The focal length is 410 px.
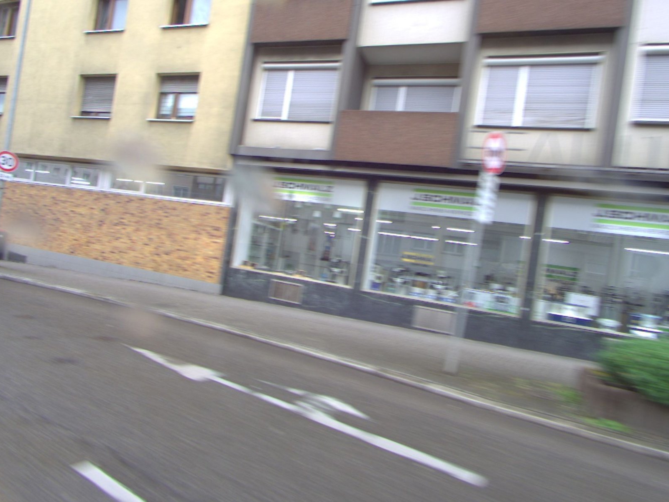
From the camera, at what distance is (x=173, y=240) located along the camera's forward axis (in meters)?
12.5

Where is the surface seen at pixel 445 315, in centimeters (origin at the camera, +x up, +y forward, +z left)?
(-143, 944, -258)

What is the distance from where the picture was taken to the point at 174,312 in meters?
8.45

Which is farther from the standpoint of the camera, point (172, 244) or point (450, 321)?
point (172, 244)

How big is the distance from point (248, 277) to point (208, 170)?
314cm

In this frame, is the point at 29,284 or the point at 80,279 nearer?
the point at 29,284

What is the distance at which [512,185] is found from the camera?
8.81m

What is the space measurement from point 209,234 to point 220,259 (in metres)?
0.80

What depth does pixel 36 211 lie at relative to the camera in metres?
14.9

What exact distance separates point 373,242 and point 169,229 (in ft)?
20.9

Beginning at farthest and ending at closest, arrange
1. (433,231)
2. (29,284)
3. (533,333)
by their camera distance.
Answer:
1. (433,231)
2. (29,284)
3. (533,333)

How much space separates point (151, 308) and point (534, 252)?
820 centimetres

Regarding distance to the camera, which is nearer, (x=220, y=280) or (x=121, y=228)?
(x=220, y=280)

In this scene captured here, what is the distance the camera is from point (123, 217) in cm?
1331

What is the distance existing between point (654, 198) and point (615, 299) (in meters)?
2.69

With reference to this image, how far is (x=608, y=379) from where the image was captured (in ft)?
16.6

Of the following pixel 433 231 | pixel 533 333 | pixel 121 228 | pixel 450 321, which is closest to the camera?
pixel 533 333

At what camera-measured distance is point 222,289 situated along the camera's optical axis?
1178cm

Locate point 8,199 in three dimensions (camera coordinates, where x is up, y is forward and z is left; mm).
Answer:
(1783, 15462, 11837)

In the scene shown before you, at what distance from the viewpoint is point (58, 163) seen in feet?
47.9

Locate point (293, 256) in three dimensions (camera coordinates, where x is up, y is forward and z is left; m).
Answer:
(-0.20, 15.56, 1.52)

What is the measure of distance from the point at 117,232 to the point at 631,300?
17.1 meters

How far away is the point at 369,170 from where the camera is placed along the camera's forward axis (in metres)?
9.99
